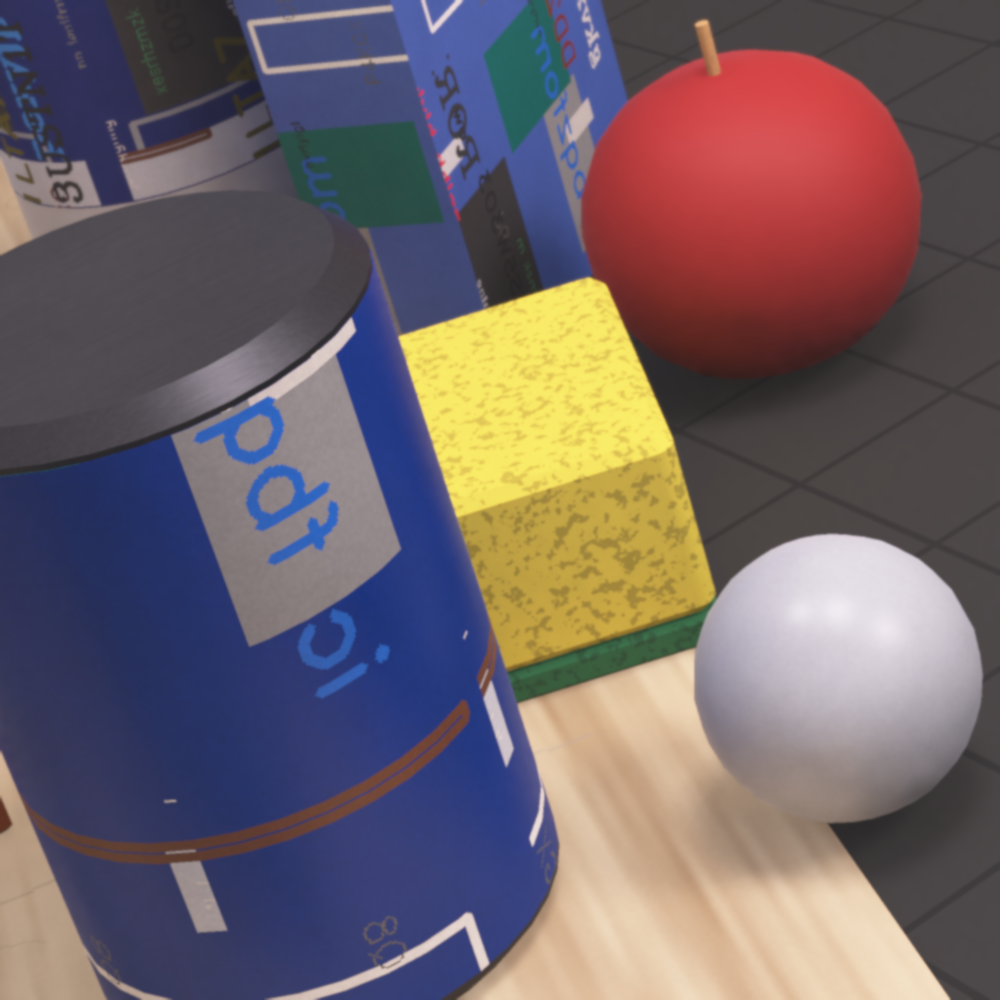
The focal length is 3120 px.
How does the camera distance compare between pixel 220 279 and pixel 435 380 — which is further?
pixel 435 380

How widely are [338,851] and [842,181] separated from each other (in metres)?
0.19

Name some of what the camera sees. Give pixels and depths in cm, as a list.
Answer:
- ball (837, 678): 44.3 cm

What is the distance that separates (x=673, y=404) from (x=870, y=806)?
16.2 cm

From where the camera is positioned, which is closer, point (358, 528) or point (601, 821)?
point (358, 528)

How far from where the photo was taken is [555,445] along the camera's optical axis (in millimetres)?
511

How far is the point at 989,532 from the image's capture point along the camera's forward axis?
0.53m

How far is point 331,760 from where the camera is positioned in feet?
1.41

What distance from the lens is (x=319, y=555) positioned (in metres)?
0.42

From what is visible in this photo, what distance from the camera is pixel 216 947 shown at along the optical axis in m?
0.44

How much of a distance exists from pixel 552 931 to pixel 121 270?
0.12 m

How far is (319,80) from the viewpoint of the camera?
0.60 meters

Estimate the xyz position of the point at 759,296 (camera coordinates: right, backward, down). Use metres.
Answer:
(0.047, -0.567, -0.037)

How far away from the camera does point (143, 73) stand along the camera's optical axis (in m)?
0.64

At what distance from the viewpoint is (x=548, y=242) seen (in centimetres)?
63.8

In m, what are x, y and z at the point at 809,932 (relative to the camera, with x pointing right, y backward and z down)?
(0.045, -0.449, 0.062)

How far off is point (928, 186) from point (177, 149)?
15.7cm

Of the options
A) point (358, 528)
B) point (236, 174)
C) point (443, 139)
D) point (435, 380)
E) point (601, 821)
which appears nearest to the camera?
point (358, 528)
